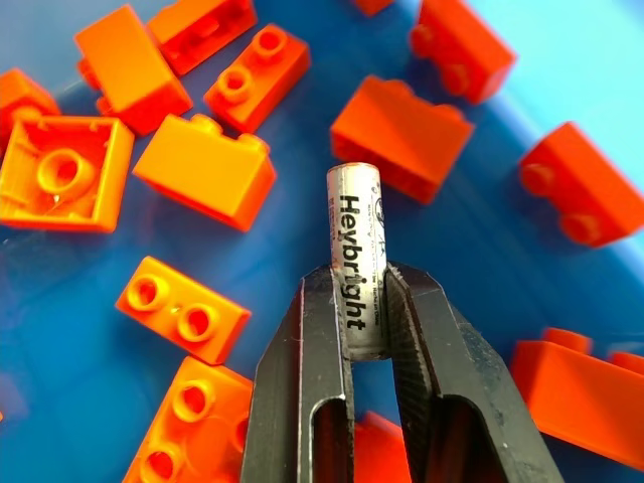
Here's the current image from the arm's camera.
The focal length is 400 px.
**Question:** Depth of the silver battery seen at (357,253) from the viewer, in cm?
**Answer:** Roughly 9.3 centimeters.

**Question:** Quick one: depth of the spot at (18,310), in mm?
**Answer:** About 124 millimeters from the camera.

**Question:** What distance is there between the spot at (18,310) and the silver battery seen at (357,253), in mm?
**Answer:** I get 109 millimeters.

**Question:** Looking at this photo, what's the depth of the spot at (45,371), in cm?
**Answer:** Looks like 11.9 centimeters.

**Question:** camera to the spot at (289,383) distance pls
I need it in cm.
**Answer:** The camera is 6.1 centimeters from the spot at (289,383).

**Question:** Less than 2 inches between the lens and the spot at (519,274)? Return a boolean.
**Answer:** False

